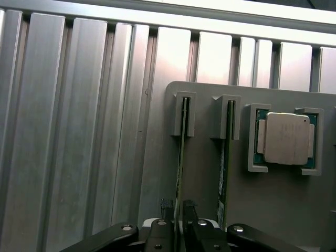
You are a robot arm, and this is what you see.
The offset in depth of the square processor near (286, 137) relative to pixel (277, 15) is -3 cm.
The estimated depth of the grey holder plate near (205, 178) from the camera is 18 cm.
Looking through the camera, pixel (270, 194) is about 18 cm away.
